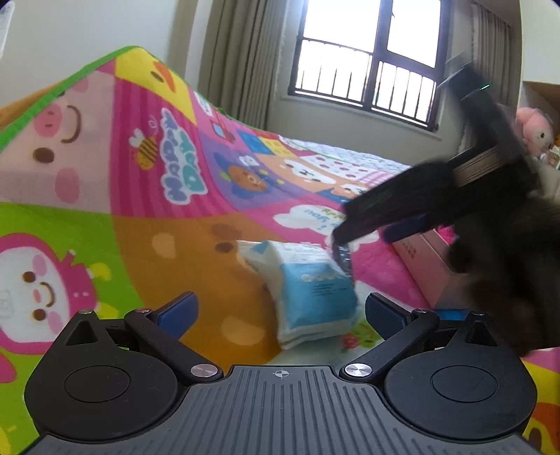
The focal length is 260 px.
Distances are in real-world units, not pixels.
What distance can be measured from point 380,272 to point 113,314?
288 millimetres

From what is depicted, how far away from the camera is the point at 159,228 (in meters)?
0.26

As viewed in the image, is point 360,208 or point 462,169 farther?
point 360,208

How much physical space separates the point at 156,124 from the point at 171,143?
3.8cm

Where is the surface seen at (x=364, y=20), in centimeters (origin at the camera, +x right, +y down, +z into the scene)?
(72.6, -183.7, 164.8)

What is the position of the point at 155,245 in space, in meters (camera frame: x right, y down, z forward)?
(-0.124, 0.015, 0.238)

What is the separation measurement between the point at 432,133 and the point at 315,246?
2.35 metres

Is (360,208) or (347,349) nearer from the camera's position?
(360,208)

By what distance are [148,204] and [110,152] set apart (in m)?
0.07

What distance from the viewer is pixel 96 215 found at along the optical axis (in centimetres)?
19.4

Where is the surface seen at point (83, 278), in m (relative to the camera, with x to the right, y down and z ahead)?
(-0.152, 0.037, 0.157)

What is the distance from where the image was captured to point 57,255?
14.6 cm

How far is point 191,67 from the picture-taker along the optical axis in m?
1.22

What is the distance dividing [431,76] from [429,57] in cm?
19.8

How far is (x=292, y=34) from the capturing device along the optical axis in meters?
1.69

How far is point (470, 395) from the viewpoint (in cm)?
4.1

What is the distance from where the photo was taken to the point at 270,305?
0.23 metres

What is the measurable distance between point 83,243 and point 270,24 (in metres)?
2.11

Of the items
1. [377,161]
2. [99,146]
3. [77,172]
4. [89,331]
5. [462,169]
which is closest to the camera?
[89,331]

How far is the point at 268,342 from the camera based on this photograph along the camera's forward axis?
0.19m

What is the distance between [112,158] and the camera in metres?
0.23

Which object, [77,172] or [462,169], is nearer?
[462,169]

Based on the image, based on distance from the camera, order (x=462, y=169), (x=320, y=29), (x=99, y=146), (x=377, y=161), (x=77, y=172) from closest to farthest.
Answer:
1. (x=462, y=169)
2. (x=77, y=172)
3. (x=99, y=146)
4. (x=377, y=161)
5. (x=320, y=29)
